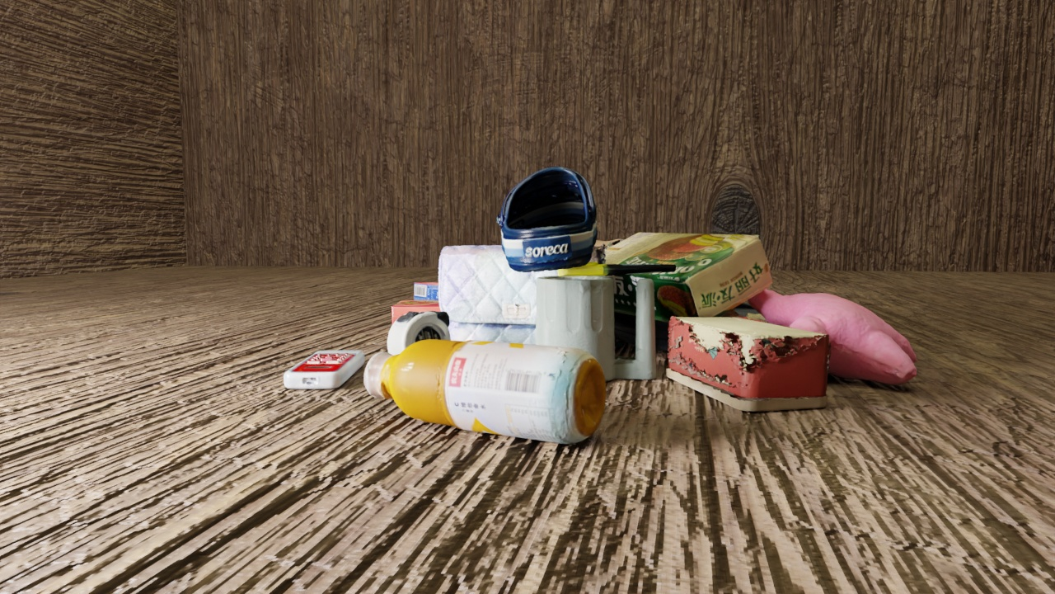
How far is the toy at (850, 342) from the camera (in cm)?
78.7
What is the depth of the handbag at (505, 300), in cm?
88.7
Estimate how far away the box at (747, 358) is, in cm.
70.3
